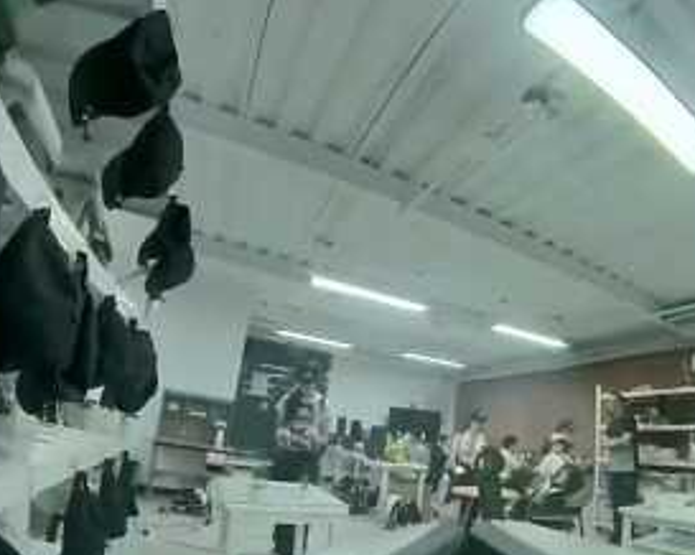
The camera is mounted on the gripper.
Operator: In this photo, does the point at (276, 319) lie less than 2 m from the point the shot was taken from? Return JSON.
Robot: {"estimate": false}
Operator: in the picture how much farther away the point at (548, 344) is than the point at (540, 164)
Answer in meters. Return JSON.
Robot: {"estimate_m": 2.05}
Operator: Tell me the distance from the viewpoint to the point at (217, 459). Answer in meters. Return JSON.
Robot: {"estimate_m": 4.22}
